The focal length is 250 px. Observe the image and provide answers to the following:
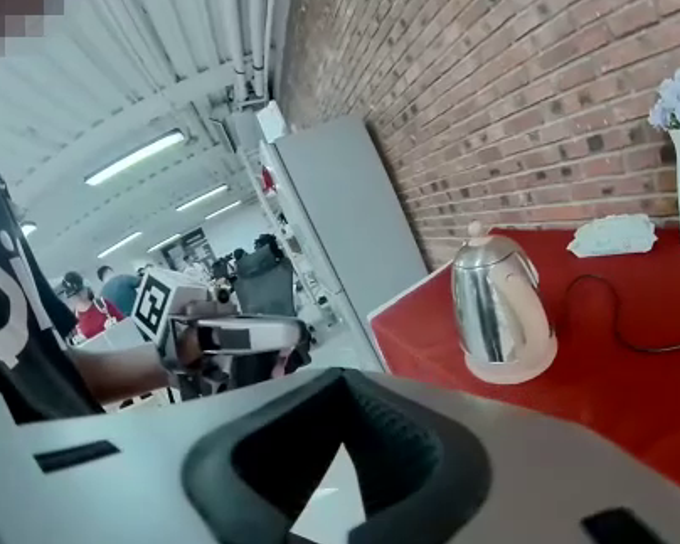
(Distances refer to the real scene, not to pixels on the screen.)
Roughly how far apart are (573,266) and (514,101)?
505 mm

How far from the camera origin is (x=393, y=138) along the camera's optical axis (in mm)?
1225

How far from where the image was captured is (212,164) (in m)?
3.74

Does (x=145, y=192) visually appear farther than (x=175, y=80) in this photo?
Yes

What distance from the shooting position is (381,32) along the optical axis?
821 mm

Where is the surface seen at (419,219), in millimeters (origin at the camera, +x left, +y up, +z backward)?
(-471, 301, -1426)

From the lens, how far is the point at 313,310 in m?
3.12

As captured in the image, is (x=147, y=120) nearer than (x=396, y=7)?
No

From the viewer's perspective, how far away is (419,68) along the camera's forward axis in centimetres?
79.0

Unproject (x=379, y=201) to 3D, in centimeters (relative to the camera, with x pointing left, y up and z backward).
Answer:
(-22.1, 39.2, -136.0)

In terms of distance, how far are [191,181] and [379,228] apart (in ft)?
12.40

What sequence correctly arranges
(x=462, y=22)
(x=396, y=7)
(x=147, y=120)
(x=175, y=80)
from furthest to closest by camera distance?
(x=147, y=120)
(x=175, y=80)
(x=396, y=7)
(x=462, y=22)

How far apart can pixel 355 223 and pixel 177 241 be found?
12.753 ft

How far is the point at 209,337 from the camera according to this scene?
0.24 m

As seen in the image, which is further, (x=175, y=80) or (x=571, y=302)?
(x=175, y=80)

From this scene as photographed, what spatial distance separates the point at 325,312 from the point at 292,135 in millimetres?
2089

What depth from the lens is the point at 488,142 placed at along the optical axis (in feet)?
2.42

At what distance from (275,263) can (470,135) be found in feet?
4.78

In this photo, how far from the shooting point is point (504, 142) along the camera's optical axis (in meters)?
0.68

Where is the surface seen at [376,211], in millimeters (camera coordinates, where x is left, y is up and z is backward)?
(-201, 333, -1361)

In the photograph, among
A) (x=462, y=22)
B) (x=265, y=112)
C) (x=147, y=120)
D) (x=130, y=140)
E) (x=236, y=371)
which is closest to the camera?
(x=236, y=371)

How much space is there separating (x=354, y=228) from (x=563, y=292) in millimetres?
1020

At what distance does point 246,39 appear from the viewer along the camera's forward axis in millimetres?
1573
